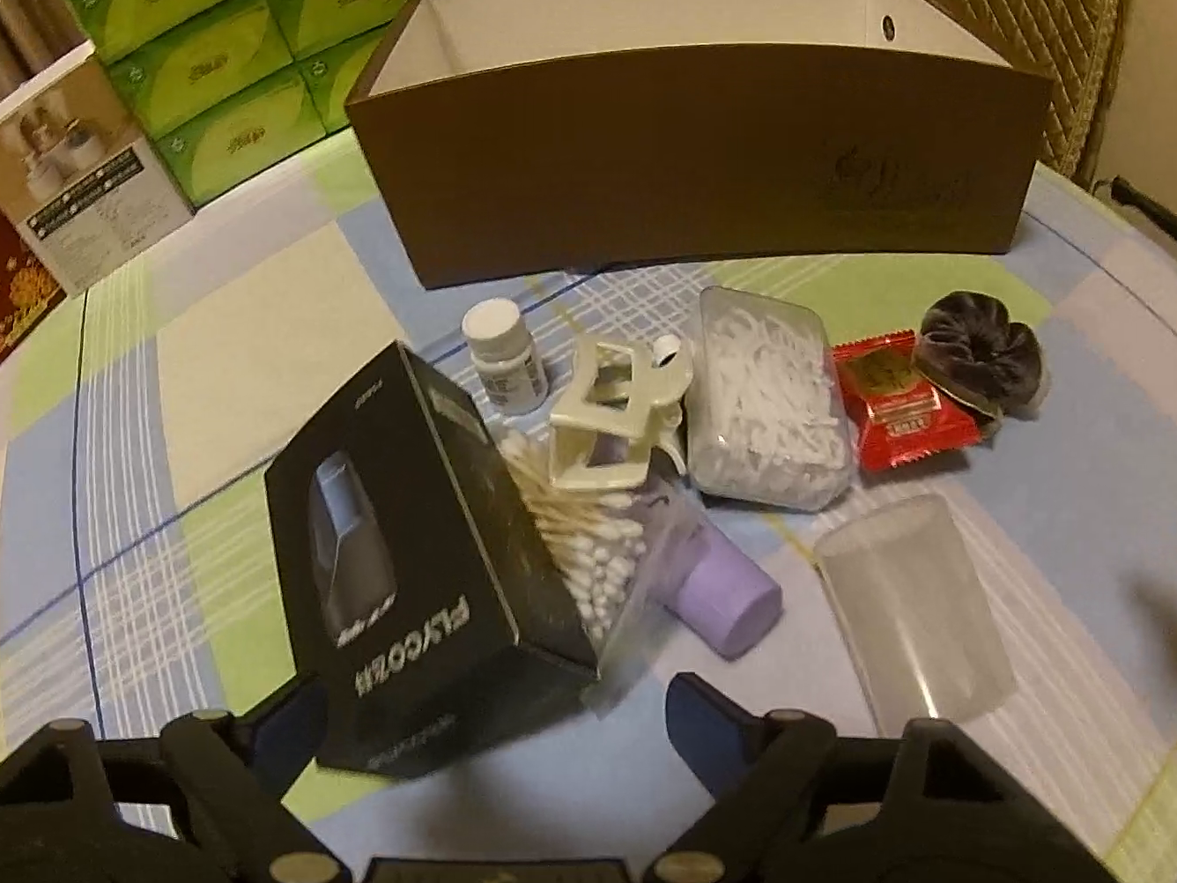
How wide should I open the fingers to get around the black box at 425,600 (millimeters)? 85 mm
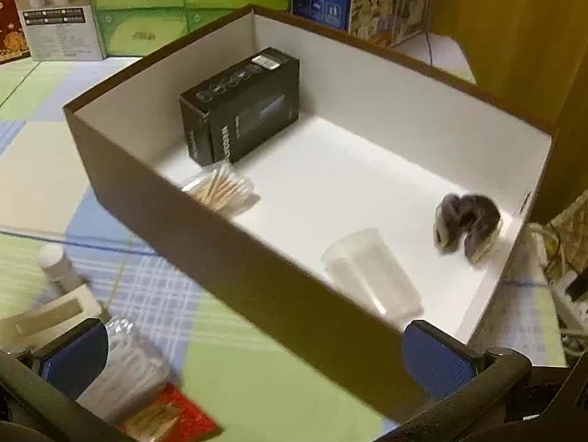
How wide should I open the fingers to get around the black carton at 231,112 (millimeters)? 84 mm
